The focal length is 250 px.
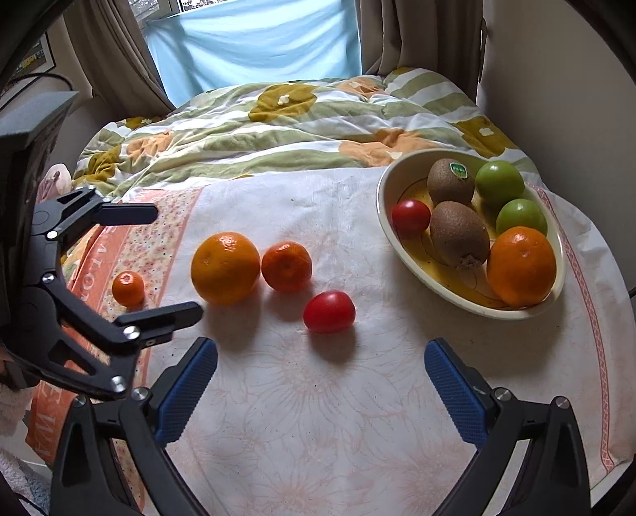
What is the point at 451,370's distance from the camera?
0.263 feet

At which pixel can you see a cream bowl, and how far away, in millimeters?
(386, 228), 181 millimeters

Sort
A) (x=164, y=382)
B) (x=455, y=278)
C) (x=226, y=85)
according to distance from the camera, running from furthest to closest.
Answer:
(x=226, y=85) > (x=455, y=278) > (x=164, y=382)

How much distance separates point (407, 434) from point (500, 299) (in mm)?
127

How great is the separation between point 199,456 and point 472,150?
0.81 metres

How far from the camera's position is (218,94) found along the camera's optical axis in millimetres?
898

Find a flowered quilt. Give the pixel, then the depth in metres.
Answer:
(277,126), 0.686 metres

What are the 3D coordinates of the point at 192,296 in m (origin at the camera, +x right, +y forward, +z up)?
(-0.115, 0.206, -0.034)

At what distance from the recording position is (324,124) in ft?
2.15

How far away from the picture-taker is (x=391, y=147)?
602 millimetres

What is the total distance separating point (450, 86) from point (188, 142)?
3.257ft

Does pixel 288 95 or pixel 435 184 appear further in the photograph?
pixel 288 95

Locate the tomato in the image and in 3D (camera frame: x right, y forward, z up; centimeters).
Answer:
(329,312), at (0.8, 16.1, -3.5)

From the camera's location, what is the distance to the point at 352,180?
26.6 centimetres

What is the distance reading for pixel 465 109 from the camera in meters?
0.67

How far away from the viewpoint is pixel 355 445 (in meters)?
0.13

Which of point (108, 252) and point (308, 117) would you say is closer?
point (108, 252)

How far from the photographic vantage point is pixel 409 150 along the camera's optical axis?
553 millimetres

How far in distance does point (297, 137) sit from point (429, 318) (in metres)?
0.63

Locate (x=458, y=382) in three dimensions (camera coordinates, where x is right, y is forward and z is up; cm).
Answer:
(5.2, 7.3, -4.5)
